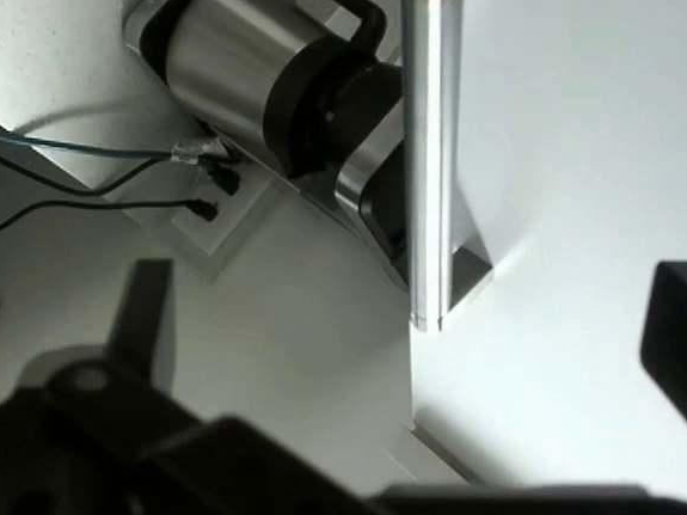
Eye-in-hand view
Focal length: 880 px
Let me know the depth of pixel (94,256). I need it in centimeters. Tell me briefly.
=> From the lens, pixel (94,256) is about 111.5 centimeters away.
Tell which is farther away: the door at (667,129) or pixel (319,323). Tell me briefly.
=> For the door at (667,129) versus pixel (319,323), the deeper object is pixel (319,323).
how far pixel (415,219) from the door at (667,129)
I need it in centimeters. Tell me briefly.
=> Pixel (415,219) and the door at (667,129) are 8.3 centimeters apart.
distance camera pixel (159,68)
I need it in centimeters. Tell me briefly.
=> The distance from the camera to pixel (159,68) is 86.1 centimeters.
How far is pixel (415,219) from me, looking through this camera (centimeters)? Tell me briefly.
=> The z-distance from the camera to pixel (415,219) is 29.0 centimeters.
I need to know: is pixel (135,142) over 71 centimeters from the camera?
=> Yes
